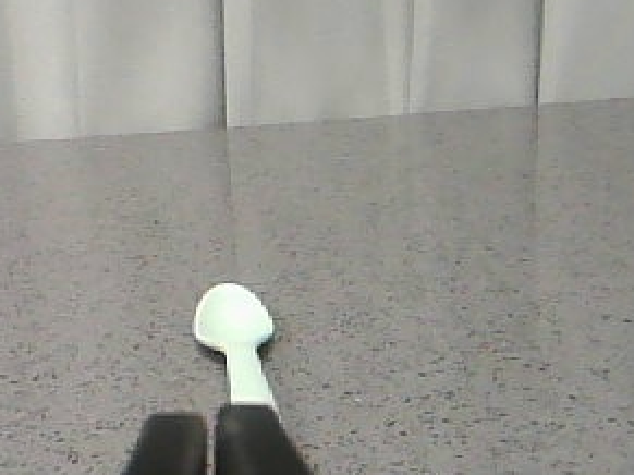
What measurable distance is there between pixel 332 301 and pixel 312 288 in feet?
0.06

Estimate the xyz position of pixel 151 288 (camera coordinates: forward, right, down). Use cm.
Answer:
(49.8, -7.7, 2.5)

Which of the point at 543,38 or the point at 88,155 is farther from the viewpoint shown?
the point at 543,38

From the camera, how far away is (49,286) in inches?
19.77

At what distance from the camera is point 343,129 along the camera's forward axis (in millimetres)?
744

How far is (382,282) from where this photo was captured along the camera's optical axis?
505 mm

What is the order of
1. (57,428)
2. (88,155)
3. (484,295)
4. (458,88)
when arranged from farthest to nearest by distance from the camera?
1. (458,88)
2. (88,155)
3. (484,295)
4. (57,428)

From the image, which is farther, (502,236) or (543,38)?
(543,38)

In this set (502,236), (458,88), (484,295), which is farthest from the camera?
(458,88)

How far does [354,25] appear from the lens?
773mm

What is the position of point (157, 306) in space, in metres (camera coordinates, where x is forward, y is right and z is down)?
(0.479, -0.071, 0.032)

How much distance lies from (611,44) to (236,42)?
270mm

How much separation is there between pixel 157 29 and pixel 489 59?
0.790 ft

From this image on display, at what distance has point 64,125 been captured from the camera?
0.76 metres

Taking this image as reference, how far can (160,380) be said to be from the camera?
41.5 centimetres

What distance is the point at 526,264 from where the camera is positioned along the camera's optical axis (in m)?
0.52

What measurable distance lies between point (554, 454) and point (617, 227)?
0.22m

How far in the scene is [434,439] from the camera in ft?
1.24

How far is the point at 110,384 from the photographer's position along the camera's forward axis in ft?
1.36

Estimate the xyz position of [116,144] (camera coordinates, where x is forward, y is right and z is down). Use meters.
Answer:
(0.726, -0.137, -0.063)

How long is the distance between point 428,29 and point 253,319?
39.0 centimetres

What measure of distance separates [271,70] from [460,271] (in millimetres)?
299
